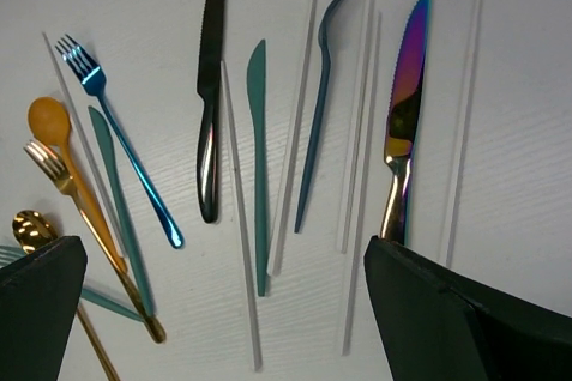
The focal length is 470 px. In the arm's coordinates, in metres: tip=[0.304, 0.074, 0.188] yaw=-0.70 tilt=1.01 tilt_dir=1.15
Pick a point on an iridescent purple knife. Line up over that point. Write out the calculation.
Iridescent purple knife: at (410, 66)
Going straight down, the gripper lands at: (339, 235)
Error right in the image ≈ 0.050 m
Error up in the image ≈ 0.109 m
Image right, in the arm's axes = (cos(yaw), sin(yaw)) = (cos(-0.70), sin(-0.70)) = (0.765, -0.644)
Image up, in the arm's axes = (-sin(yaw), cos(yaw)) = (0.644, 0.765)
Move = error right * image right + error up * image up = 0.050 * (0.765, -0.644) + 0.109 * (0.644, 0.765) = (0.108, 0.051) m
Goal = tip + move = (0.304, 0.074) + (0.108, 0.051) = (0.412, 0.125) m
Length of the move = sqrt(0.108^2 + 0.051^2) = 0.119 m
Lined up to begin with (within 0.02 m)? 0.119 >= 0.02, so no
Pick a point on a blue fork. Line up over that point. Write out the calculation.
Blue fork: at (83, 64)
Going straight down, the gripper lands at: (339, 235)
Error right in the image ≈ -0.217 m
Error up in the image ≈ 0.151 m
Image right, in the arm's axes = (cos(yaw), sin(yaw)) = (cos(-0.70), sin(-0.70)) = (0.765, -0.644)
Image up, in the arm's axes = (-sin(yaw), cos(yaw)) = (0.644, 0.765)
Move = error right * image right + error up * image up = -0.217 * (0.765, -0.644) + 0.151 * (0.644, 0.765) = (-0.069, 0.255) m
Goal = tip + move = (0.304, 0.074) + (-0.069, 0.255) = (0.235, 0.329) m
Length of the move = sqrt((-0.069)^2 + 0.255^2) = 0.264 m
Lined up to begin with (within 0.02 m)? 0.264 >= 0.02, so no
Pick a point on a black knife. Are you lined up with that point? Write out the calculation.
Black knife: at (210, 50)
Going straight down, the gripper lands at: (339, 235)
Error right in the image ≈ -0.094 m
Error up in the image ≈ 0.143 m
Image right, in the arm's axes = (cos(yaw), sin(yaw)) = (cos(-0.70), sin(-0.70)) = (0.765, -0.644)
Image up, in the arm's axes = (-sin(yaw), cos(yaw)) = (0.644, 0.765)
Move = error right * image right + error up * image up = -0.094 * (0.765, -0.644) + 0.143 * (0.644, 0.765) = (0.020, 0.170) m
Goal = tip + move = (0.304, 0.074) + (0.020, 0.170) = (0.324, 0.244) m
Length of the move = sqrt(0.020^2 + 0.170^2) = 0.171 m
Lined up (within 0.02 m)? 0.171 >= 0.02, so no
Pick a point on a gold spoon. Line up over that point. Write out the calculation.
Gold spoon: at (31, 230)
Going straight down, the gripper lands at: (339, 235)
Error right in the image ≈ -0.260 m
Error up in the image ≈ 0.005 m
Image right, in the arm's axes = (cos(yaw), sin(yaw)) = (cos(-0.70), sin(-0.70)) = (0.765, -0.644)
Image up, in the arm's axes = (-sin(yaw), cos(yaw)) = (0.644, 0.765)
Move = error right * image right + error up * image up = -0.260 * (0.765, -0.644) + 0.005 * (0.644, 0.765) = (-0.196, 0.171) m
Goal = tip + move = (0.304, 0.074) + (-0.196, 0.171) = (0.108, 0.245) m
Length of the move = sqrt((-0.196)^2 + 0.171^2) = 0.260 m
Lined up to begin with (within 0.02 m)? 0.260 >= 0.02, so no
